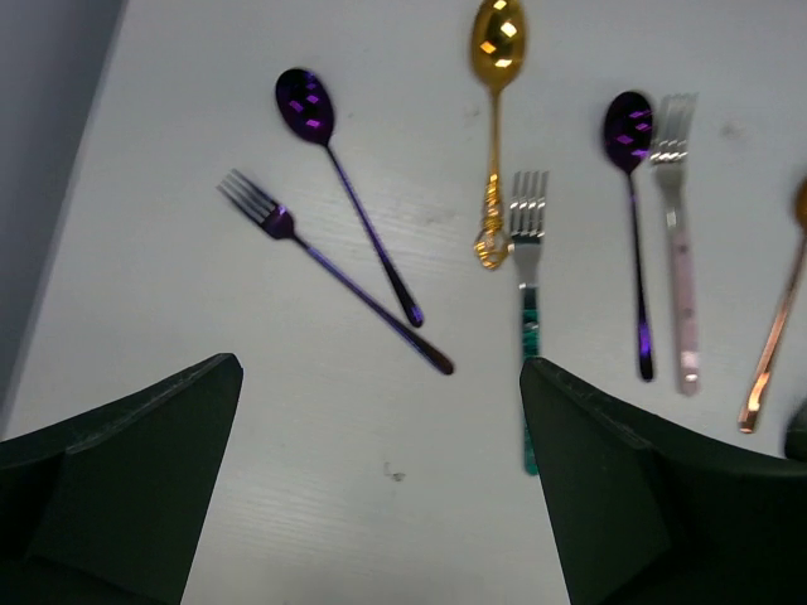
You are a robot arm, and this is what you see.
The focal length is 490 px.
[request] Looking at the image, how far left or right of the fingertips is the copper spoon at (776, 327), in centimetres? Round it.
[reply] 28 cm right, roughly.
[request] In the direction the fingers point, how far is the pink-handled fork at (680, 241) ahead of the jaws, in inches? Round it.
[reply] About 7 in.
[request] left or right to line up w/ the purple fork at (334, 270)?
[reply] Easy: left.
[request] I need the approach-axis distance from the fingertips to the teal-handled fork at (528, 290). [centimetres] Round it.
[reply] 16 cm or so.
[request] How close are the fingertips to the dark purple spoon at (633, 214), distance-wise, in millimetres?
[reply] 293 mm away.
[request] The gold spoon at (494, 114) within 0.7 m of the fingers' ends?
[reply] yes
